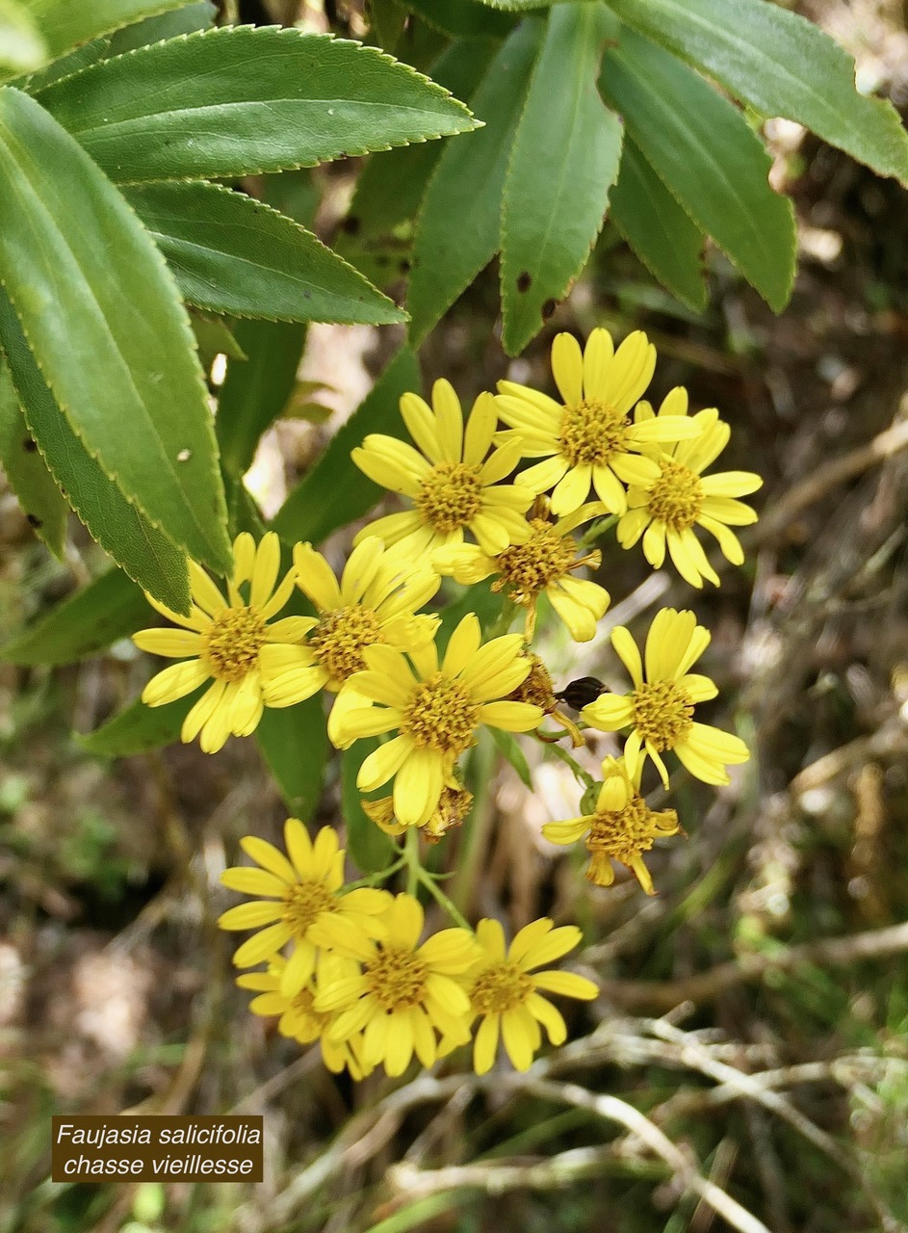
From the viewpoint of this photo, the orange flower center at [233, 642] is 13 centimeters away.
The camera's distance to the flower cluster at [461, 687] comes out to 12 centimeters.
The camera's distance to the serrated green leaf at [247, 104] comes out to 11 centimeters.
From the camera's viewpoint, the farther of pixel [341, 646] and pixel [186, 410] is pixel [341, 646].
From where the picture was taken, pixel [104, 300] is about 10 centimeters away.
